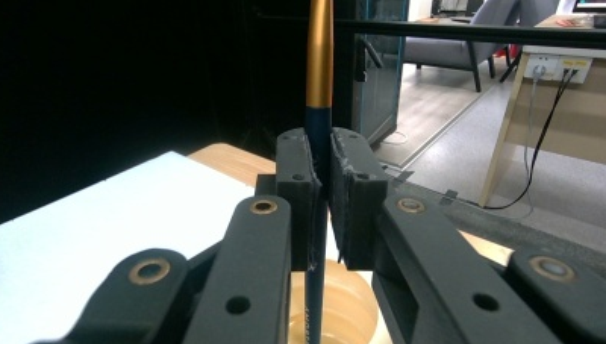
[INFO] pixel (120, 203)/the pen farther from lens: pixel (120, 203)
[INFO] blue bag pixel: not in the image
